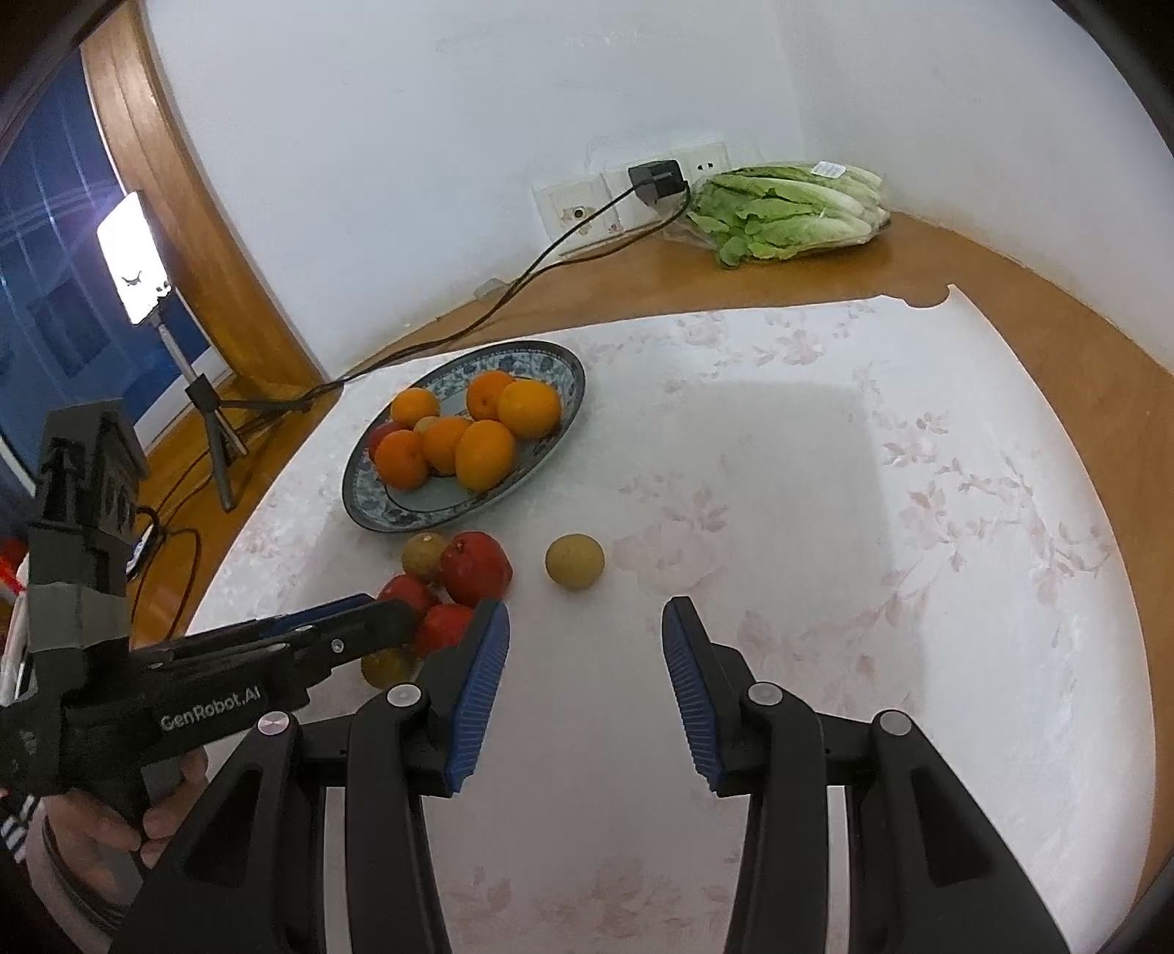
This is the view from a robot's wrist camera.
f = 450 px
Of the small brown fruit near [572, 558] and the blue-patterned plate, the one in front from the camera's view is the small brown fruit.
